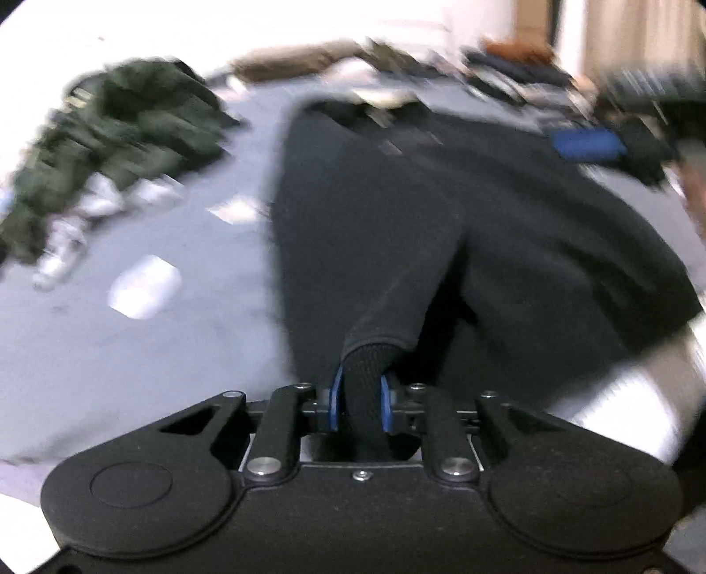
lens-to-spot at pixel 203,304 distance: 254 millimeters
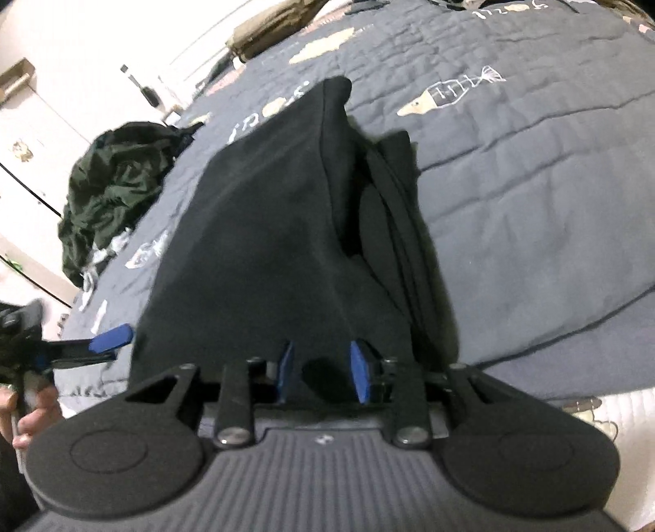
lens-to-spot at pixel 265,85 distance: 724 millimeters
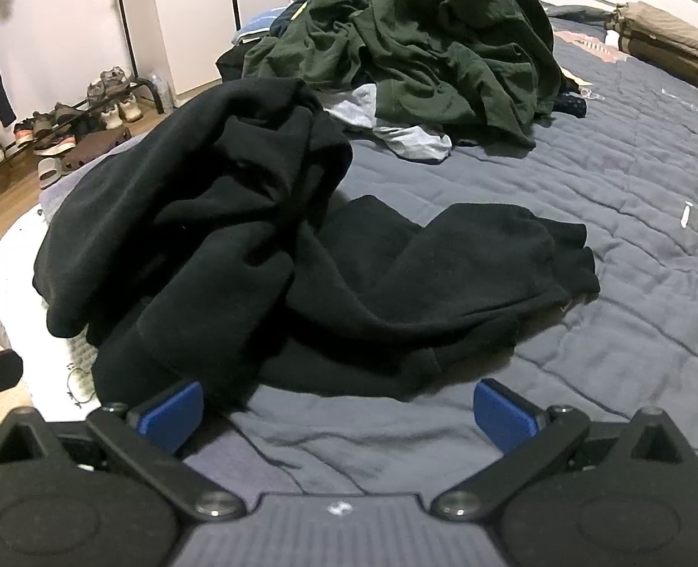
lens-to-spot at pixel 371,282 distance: 299 millimeters
